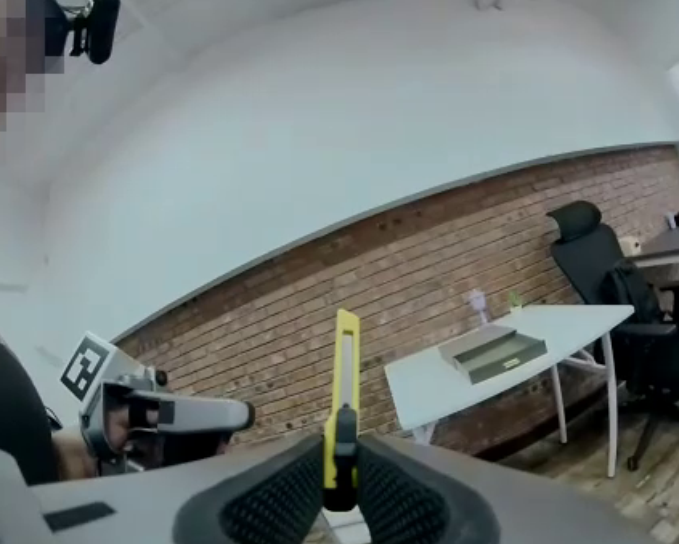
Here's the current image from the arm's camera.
Distance between the point at (178, 227) and the grey box at (493, 355) please
Report lengths in cm. A rough figure will do. -> 143
What distance separates the grey box at (493, 355) from the camera in cm? A rough figure will do. -> 58
depth from camera for the yellow utility knife at (342, 400)
Report lengths in cm. A rough figure will do. -> 10
Could you estimate how far the point at (178, 227) is from the camera in cm? A rough figure will do. -> 112
Could you estimate how far the point at (390, 308) is from the camera in cm? A rough figure will do. -> 109
Measure the straight-line distance from the yellow utility knife at (342, 400) to the point at (544, 349). Report lengths in cm. A rough figure will do. -> 67
